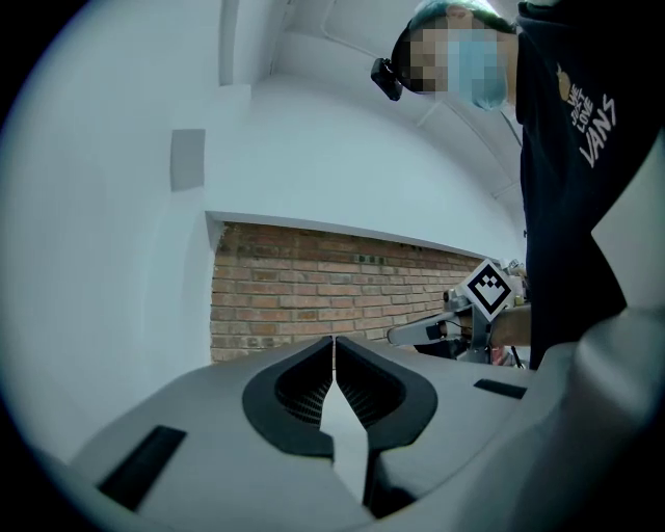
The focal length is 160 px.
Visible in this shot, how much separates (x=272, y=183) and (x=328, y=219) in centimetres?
30.5

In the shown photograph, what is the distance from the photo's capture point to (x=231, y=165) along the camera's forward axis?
57.8cm

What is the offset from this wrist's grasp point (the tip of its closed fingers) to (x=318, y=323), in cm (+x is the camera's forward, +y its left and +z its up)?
(60.7, 7.8, -22.3)

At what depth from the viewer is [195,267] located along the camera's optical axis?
0.478 metres

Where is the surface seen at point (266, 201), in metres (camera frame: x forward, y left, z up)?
(0.605, 0.281, 0.272)

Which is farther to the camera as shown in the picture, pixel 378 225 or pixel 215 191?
pixel 378 225

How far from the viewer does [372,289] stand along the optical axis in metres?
0.862

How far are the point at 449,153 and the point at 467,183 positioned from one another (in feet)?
1.627

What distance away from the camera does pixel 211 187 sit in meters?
0.524

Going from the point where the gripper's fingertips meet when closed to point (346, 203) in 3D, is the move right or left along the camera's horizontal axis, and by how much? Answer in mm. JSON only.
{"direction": "right", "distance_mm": 57}

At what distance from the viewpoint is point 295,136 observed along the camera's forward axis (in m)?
0.739

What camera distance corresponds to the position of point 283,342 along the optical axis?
64.3 centimetres

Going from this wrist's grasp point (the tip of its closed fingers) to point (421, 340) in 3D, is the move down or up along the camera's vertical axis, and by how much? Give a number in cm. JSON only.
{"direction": "down", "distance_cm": 5.7}

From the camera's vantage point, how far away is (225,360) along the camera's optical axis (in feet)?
1.765

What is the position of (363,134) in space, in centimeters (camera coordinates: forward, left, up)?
(95.4, -22.1, 97.3)

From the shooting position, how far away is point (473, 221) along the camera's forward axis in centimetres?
130.5

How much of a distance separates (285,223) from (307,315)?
432 millimetres

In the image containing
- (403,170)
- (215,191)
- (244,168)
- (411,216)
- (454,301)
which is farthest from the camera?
(403,170)

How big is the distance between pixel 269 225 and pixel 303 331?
1.775 ft

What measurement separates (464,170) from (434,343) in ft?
8.898

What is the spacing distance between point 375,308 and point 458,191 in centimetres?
159.3

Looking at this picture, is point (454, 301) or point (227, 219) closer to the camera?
point (454, 301)

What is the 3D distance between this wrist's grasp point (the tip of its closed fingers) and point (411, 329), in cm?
15.4

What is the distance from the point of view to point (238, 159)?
0.596 meters

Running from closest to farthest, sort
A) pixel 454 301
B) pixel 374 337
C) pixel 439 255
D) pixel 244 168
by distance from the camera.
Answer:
1. pixel 454 301
2. pixel 244 168
3. pixel 374 337
4. pixel 439 255

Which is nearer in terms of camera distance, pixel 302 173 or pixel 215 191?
pixel 215 191

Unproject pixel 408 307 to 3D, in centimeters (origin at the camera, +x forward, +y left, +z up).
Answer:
(92.4, -47.9, -26.4)
